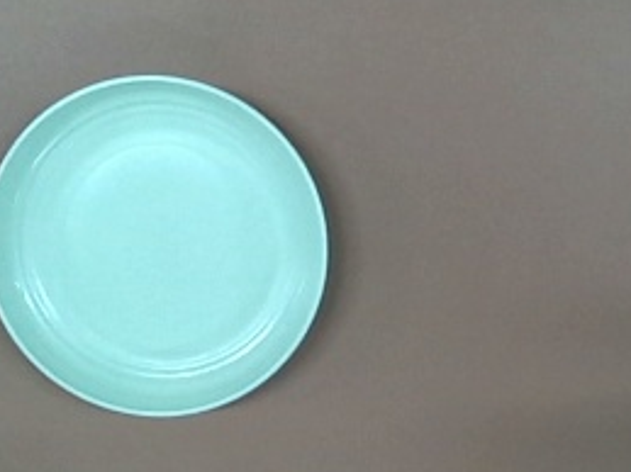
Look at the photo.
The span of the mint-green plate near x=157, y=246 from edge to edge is 200 millimetres.
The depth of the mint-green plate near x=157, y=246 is 563 millimetres.
